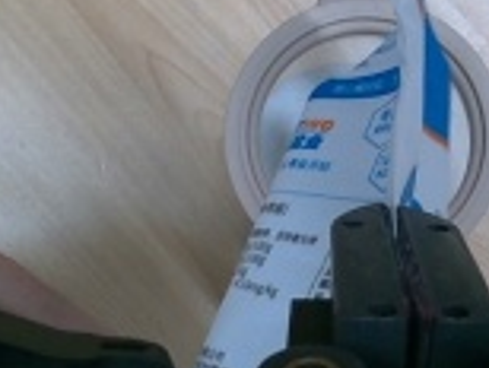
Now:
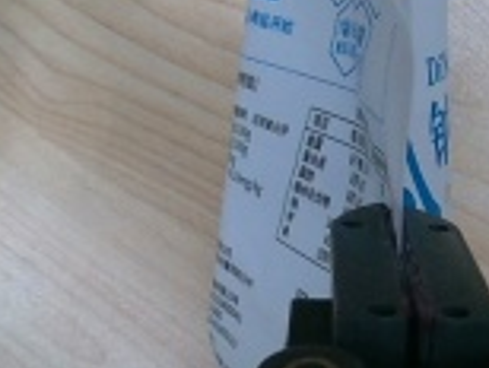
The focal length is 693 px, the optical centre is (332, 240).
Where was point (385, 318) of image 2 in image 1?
on the gripper
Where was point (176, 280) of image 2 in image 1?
out of view
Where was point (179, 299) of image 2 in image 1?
out of view
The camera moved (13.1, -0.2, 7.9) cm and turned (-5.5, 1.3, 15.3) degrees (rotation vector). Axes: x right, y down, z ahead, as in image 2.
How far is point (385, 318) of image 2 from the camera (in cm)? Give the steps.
In image 1: it moves with the camera, so can't triangulate
Depth by eye ≈ 8.1 cm
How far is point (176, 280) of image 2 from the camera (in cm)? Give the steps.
In image 1: out of view, so can't triangulate
Depth by eye ≈ 21.3 cm
